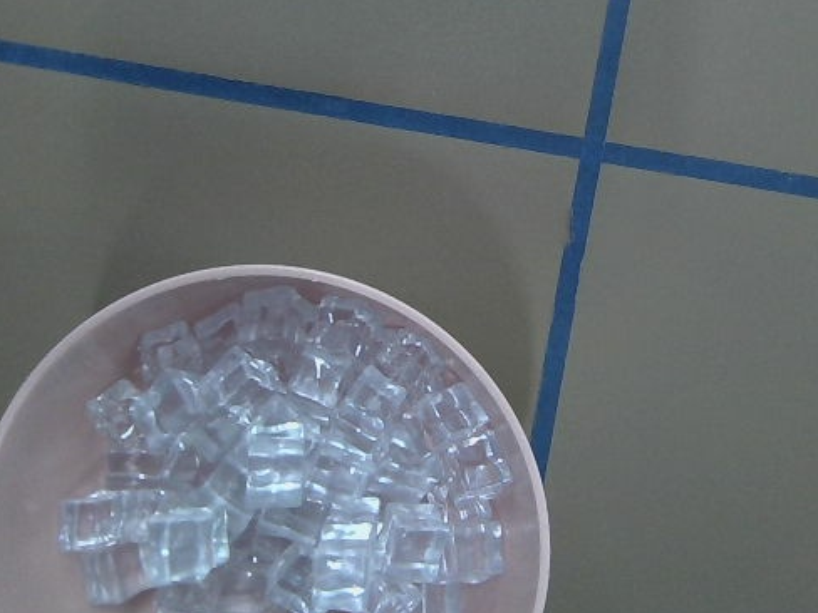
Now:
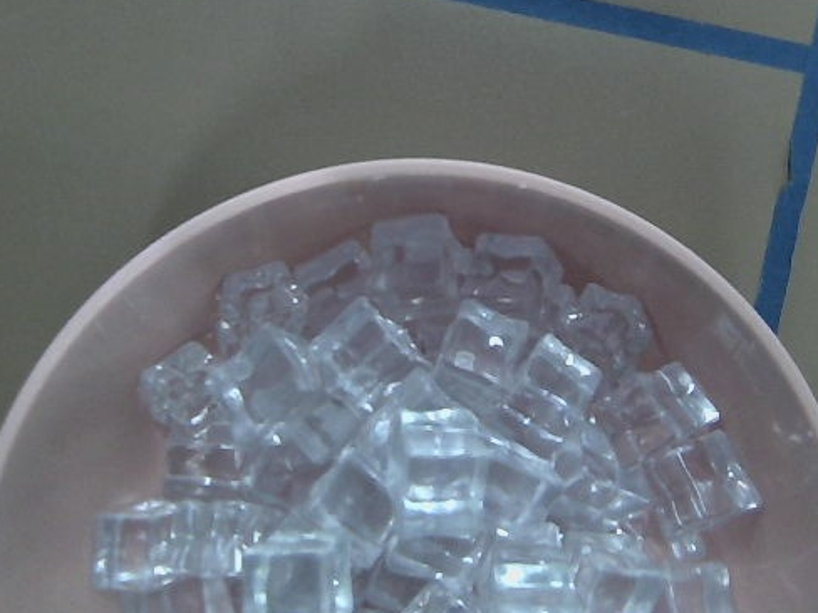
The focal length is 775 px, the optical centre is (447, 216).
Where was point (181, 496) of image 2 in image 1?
[120, 487]
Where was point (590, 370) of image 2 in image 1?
[399, 390]
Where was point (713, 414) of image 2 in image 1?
[485, 419]
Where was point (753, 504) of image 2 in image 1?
[507, 479]
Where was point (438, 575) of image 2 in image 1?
[296, 534]
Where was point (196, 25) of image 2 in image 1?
[125, 141]
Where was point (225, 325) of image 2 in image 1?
[145, 367]
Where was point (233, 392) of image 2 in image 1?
[151, 414]
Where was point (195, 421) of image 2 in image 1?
[124, 435]
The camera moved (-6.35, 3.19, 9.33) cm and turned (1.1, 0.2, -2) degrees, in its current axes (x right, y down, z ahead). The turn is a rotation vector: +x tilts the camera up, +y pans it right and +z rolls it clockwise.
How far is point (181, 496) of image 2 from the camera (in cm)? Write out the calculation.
Match in image 1: (120, 487)
Lens distortion: small
Corrected for the turn = (120, 487) rotated by (-1.1, -0.2, 2) degrees = (105, 492)
Disparity in x = 105 − 181 = -76 px
Pixels from centre = 105 − 447 = -342 px
Depth = (focal length × move right − pixels from centre × move ahead) / disparity = (775 × (-6.35) − (-342) × 9.33) / (-76) = (-4921.25 − (-3190.86)) / (-76) = -1730.39 / (-76) = 22.8 cm
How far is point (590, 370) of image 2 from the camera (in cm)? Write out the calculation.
Match in image 1: (399, 390)
Lens distortion: small
Corrected for the turn = (399, 390) rotated by (-1.1, -0.2, 2) degrees = (390, 404)
Disparity in x = 390 − 590 = -200 px
Pixels from centre = 390 − 447 = -57 px
Depth = (focal length × move right − pixels from centre × move ahead) / disparity = (775 × (-6.35) − (-57) × 9.33) / (-200) = (-4921.25 − (-531.81)) / (-200) = -4389.44 / (-200) = 21.9 cm
